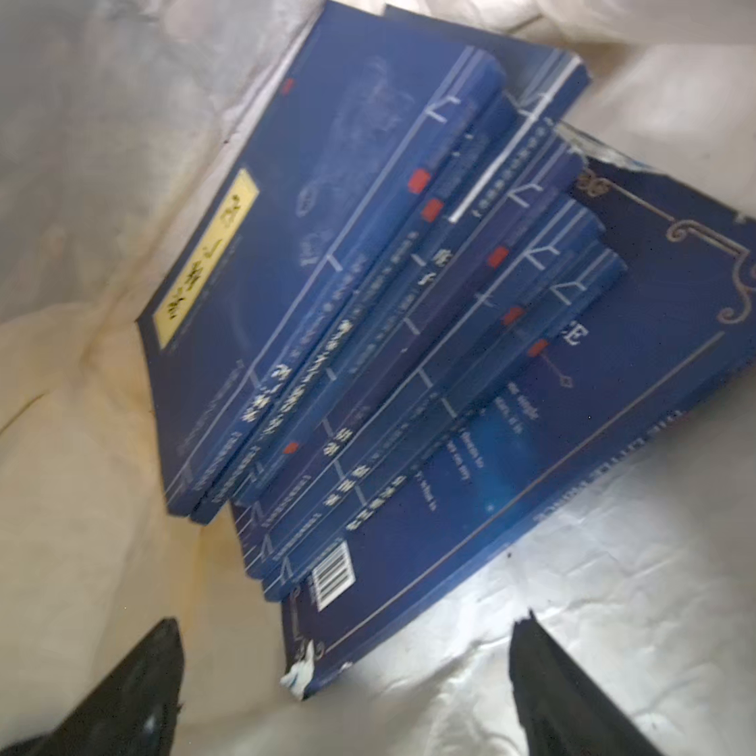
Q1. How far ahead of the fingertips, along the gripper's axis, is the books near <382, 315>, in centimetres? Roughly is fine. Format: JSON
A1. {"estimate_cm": 10}

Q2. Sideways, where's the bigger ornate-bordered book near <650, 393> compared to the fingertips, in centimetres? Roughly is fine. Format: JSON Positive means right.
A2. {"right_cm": 9}

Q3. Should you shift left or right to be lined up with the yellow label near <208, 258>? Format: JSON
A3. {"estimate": "left"}

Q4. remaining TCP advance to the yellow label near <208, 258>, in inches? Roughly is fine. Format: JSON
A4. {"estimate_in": 7}

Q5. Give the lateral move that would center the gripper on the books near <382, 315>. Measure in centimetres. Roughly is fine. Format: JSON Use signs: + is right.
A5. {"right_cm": 1}

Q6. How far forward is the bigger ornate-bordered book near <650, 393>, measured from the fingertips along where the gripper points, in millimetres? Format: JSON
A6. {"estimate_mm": 58}

